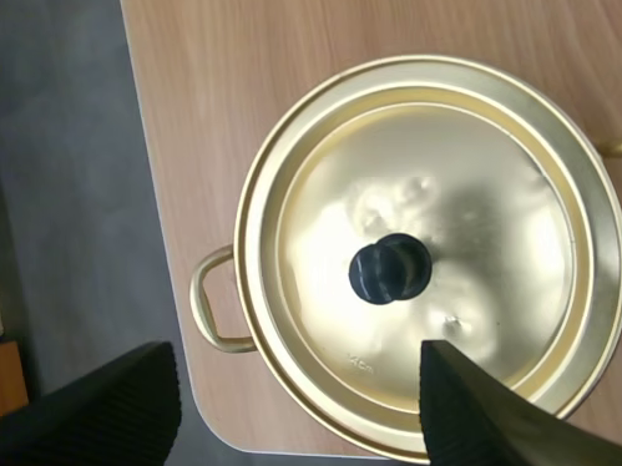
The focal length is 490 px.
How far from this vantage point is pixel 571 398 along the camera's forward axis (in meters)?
0.168

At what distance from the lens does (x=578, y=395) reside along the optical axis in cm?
16.7

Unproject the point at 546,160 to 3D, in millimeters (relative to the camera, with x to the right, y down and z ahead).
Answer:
(87, -27, 171)

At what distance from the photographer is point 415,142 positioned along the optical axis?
20.3 cm

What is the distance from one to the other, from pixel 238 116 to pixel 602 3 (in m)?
0.223

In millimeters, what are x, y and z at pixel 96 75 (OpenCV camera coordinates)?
(-630, -466, 1479)

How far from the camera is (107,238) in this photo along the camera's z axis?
150.5cm

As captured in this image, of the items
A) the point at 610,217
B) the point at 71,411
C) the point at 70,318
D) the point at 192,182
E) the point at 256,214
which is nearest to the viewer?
the point at 71,411

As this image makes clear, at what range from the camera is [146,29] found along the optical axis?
1.234 ft

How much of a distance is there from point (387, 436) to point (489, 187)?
0.377 feet

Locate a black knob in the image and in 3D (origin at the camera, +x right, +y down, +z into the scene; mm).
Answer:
(390, 272), at (29, 14, 176)

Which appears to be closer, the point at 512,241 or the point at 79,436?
the point at 79,436

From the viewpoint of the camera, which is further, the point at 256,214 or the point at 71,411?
the point at 256,214

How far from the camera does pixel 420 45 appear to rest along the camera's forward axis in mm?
264

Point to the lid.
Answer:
(429,251)

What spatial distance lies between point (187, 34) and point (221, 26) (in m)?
0.032

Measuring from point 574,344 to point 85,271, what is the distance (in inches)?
63.85

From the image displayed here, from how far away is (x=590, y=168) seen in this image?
16.2 cm

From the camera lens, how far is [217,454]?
134.6 centimetres
